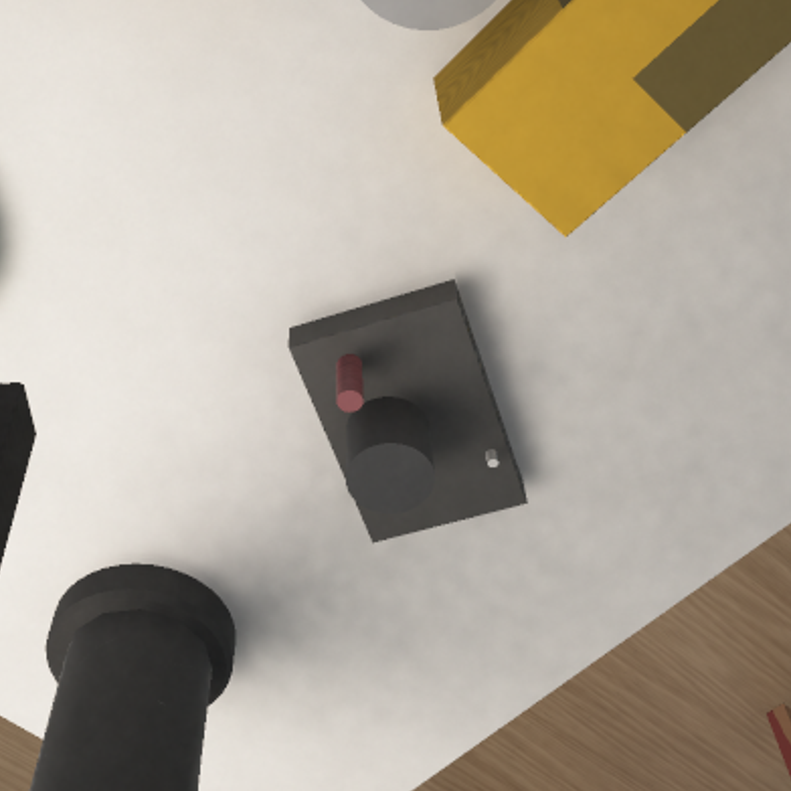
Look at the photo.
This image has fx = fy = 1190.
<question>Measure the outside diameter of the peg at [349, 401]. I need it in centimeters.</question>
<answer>1.0 cm.</answer>
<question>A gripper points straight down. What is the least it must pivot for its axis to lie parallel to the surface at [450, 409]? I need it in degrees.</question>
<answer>90 deg.</answer>
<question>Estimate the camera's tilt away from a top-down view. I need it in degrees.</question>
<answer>34 deg.</answer>
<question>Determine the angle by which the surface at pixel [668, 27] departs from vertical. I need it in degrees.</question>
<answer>90 deg.</answer>
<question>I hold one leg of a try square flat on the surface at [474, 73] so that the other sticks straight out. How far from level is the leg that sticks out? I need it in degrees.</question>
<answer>0 deg.</answer>
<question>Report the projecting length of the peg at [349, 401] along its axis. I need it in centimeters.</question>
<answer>2.6 cm.</answer>
